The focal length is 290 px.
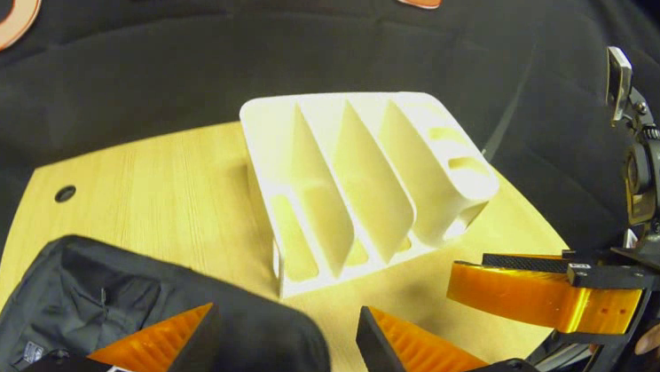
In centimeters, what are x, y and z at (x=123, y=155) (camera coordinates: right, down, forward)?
(-45.5, -8.7, 51.0)

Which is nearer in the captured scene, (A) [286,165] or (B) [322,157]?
(B) [322,157]

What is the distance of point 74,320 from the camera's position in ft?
0.658

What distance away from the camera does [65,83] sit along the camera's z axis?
1.089 ft

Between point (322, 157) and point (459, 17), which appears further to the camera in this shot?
point (459, 17)

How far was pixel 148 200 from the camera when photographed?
0.435m

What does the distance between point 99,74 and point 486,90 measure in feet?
3.591

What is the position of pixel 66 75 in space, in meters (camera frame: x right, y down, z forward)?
(-0.481, -0.260, 0.321)

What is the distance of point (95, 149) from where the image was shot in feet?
1.651

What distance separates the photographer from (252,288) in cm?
35.8

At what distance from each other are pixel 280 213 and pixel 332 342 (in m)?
0.247

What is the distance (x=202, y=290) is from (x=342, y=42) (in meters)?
0.610

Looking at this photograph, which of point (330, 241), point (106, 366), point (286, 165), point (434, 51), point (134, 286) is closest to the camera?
point (106, 366)

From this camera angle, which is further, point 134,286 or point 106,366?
point 134,286

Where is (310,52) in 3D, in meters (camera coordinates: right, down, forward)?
(-0.031, -0.333, 0.563)

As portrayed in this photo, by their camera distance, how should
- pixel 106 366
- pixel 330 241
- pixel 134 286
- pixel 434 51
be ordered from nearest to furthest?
pixel 106 366
pixel 134 286
pixel 330 241
pixel 434 51

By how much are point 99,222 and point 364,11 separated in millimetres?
715

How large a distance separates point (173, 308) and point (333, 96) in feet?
1.313

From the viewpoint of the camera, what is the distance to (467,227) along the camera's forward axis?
48.7 centimetres

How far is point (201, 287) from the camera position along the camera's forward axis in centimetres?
29.9

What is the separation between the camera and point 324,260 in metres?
0.400

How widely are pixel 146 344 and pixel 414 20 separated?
0.788m

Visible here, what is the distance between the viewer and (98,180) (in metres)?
0.446
